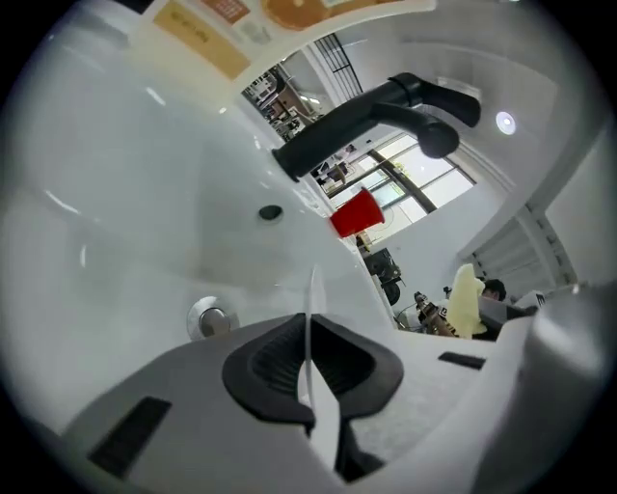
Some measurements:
What's the camera's distance to pixel <369, 262>? Measure in meters. -> 2.65 m
What's the camera's distance to pixel <368, 150>? Measure in meters. -> 4.85 m
What's the camera's distance to pixel <408, 241>? Measure in meters. -> 3.08 m
What's the camera's distance to pixel <419, 189>? Measure in meters. -> 3.54 m
